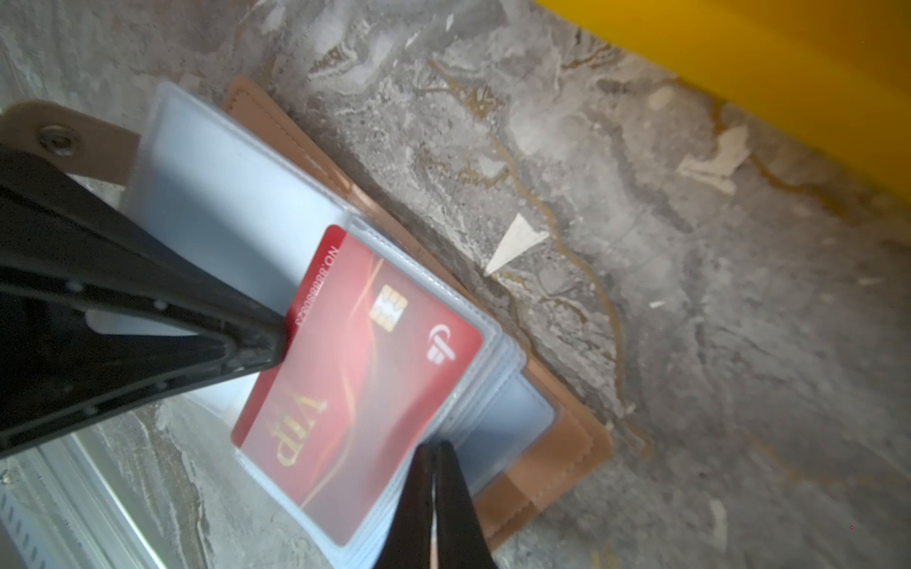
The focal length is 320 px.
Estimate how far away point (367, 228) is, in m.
0.092
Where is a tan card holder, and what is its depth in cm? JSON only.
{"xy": [510, 499], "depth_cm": 9.6}
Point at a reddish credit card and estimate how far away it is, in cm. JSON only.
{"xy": [337, 416], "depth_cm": 9.6}
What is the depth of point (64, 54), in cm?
15.6
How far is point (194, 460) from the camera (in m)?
0.152
